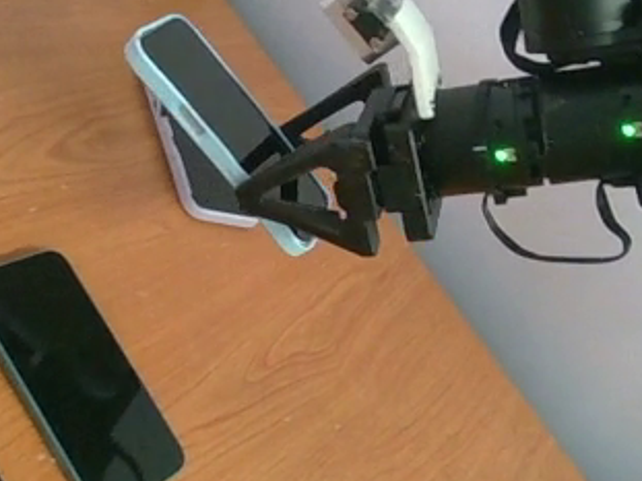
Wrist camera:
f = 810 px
**Question:** what is distance of the surface at (x=533, y=306) to the camera
**Answer:** The depth is 83.2 centimetres.

**Question:** what is distance of the surface at (x=226, y=341) to the camera
**Answer:** The depth is 53.9 centimetres.

**Question:** what is distance of the surface at (x=223, y=236) to the camera
**Answer:** The depth is 60.0 centimetres.

**Question:** what is distance of the surface at (x=372, y=108) to the camera
**Answer:** The depth is 40.5 centimetres.

**Question:** what is distance of the surface at (x=622, y=159) to the camera
**Answer:** The depth is 37.7 centimetres.

**Question:** what is distance of the surface at (x=432, y=15) to the camera
**Answer:** The depth is 80.3 centimetres.

**Question:** i need the depth for the surface at (x=360, y=444)
**Answer:** Somewhere near 58.1 centimetres.

**Question:** How far is the surface at (x=372, y=108) away from the surface at (x=533, y=306)?
**Answer:** ~48.4 centimetres

